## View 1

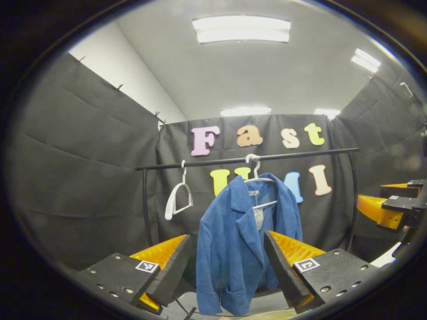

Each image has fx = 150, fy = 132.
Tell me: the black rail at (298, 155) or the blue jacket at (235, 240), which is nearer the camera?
The blue jacket

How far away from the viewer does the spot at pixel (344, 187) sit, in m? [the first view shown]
Roughly 0.805 m

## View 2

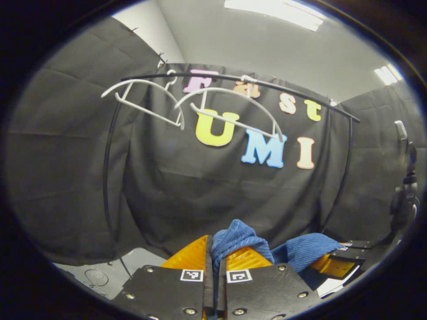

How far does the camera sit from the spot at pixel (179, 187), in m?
Roughly 0.952 m

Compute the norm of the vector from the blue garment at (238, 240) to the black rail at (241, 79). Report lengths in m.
Roughly 0.480 m

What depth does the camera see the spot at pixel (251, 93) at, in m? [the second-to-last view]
Roughly 2.530 m

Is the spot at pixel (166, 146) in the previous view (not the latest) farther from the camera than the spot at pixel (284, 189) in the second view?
Yes

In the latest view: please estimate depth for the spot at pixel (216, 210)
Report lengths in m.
Roughly 0.932 m

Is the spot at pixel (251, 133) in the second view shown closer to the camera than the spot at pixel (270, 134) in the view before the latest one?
Yes

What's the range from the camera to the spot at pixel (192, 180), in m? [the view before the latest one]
Roughly 1.186 m

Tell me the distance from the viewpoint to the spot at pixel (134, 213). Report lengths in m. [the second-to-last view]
Roughly 0.915 m

